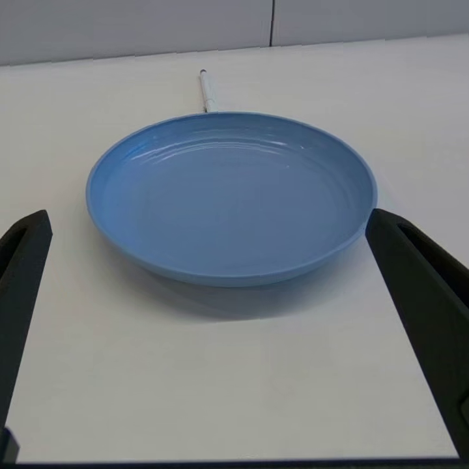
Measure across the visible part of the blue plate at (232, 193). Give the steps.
Actual size ≈ 19.3 cm
Opposite edges: (86, 199), (376, 199)
Apparent size = 376 - 86 = 290 px
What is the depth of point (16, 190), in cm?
35.2
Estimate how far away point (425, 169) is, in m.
0.34
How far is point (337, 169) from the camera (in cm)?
32.2
